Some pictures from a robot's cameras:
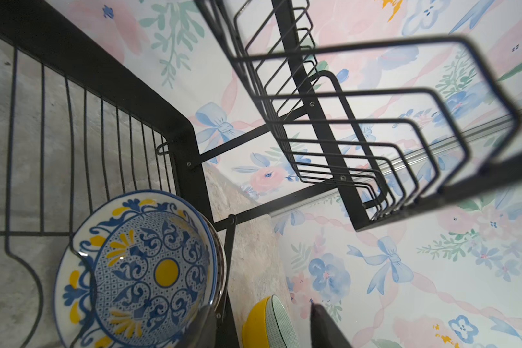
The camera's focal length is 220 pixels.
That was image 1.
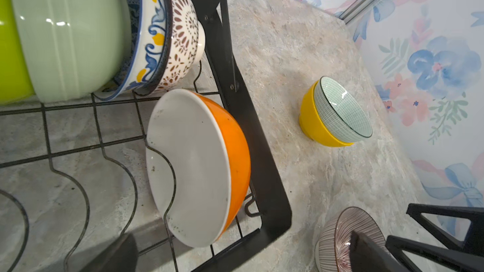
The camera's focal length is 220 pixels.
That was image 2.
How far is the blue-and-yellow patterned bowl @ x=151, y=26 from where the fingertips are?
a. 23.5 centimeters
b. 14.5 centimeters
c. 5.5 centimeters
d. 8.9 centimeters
b. 14.5 centimeters
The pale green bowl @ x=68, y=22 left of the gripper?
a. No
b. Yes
b. Yes
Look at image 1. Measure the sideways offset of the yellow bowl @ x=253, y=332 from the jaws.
1.7 centimeters to the left
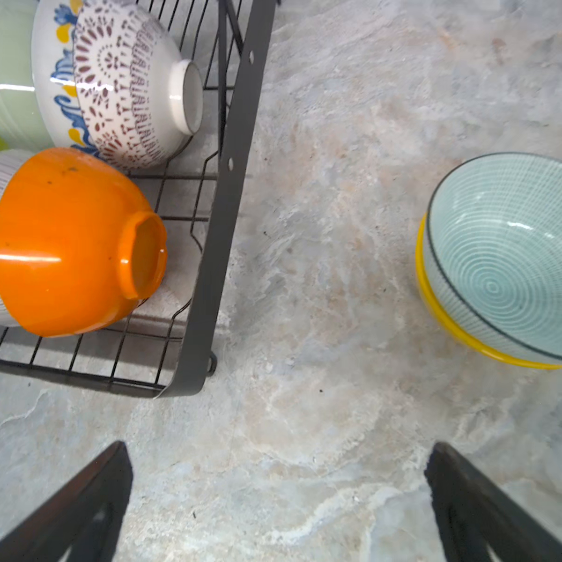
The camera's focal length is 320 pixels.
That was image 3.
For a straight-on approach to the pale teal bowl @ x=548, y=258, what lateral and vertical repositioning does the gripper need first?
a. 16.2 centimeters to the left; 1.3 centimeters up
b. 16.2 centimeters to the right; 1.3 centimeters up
b. 16.2 centimeters to the right; 1.3 centimeters up
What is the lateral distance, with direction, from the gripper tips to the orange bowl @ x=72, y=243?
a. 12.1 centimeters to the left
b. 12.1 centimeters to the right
a. 12.1 centimeters to the left
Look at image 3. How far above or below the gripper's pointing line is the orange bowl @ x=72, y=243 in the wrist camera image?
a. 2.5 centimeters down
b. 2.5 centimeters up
b. 2.5 centimeters up
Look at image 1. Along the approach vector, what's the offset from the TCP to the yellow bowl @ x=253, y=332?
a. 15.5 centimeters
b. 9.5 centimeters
a. 15.5 centimeters
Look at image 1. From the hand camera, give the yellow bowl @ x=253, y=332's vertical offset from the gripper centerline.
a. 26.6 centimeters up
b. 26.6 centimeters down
b. 26.6 centimeters down
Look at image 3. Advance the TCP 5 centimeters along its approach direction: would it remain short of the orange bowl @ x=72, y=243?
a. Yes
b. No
a. Yes
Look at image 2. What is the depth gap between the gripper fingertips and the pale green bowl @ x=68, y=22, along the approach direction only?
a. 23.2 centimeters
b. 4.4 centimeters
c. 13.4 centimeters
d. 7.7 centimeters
d. 7.7 centimeters
